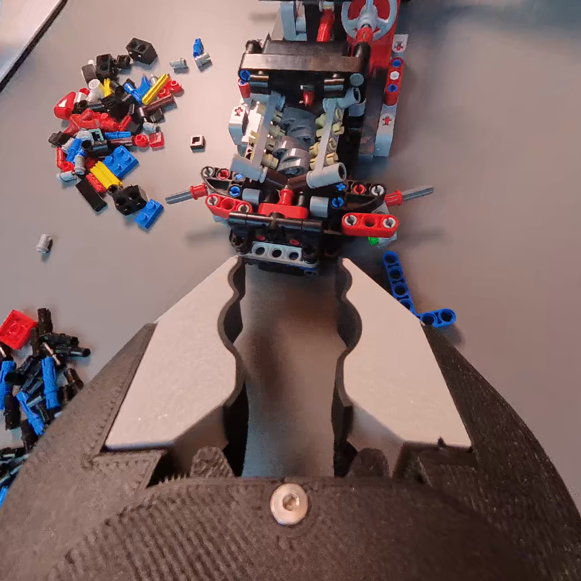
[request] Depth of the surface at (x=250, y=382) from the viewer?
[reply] Depth: 148 mm.
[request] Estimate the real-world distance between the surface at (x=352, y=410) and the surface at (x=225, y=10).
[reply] Looks like 274 mm.
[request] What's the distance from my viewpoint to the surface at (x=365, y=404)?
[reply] It's 70 mm away.
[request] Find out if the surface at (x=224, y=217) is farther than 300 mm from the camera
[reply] no
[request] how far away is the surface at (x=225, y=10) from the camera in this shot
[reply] Its depth is about 219 mm.
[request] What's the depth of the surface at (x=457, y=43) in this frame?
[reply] About 185 mm from the camera.
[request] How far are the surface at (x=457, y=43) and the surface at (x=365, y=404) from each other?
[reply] They're about 223 mm apart.
